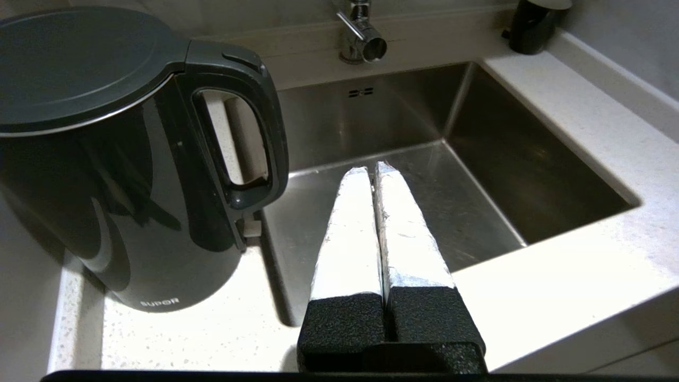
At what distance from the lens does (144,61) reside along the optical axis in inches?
7.98

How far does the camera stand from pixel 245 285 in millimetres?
357

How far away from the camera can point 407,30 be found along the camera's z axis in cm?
70.8

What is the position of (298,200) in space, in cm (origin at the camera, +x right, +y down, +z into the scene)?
(-8.4, 1.1, 70.9)

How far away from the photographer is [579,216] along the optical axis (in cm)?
56.1

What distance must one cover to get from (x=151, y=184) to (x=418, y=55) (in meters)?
0.611

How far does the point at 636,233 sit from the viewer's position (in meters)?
0.439

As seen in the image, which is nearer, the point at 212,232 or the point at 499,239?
the point at 212,232

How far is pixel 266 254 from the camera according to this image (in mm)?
384

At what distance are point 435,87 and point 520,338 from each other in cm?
53.3

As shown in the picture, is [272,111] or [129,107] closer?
[129,107]

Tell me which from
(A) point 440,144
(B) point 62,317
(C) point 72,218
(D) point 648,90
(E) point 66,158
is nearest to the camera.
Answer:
(E) point 66,158

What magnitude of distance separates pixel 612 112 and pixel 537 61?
17.7 centimetres

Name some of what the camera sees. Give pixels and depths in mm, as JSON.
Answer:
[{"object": "sink", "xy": [425, 159], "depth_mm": 817}, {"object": "counter", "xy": [556, 297], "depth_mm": 376}]

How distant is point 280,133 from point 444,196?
1.836 ft

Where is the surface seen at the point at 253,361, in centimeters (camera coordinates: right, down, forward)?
(-7.8, 15.1, 31.1)

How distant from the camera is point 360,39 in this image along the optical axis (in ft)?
1.839

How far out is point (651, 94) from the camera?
1.888 feet
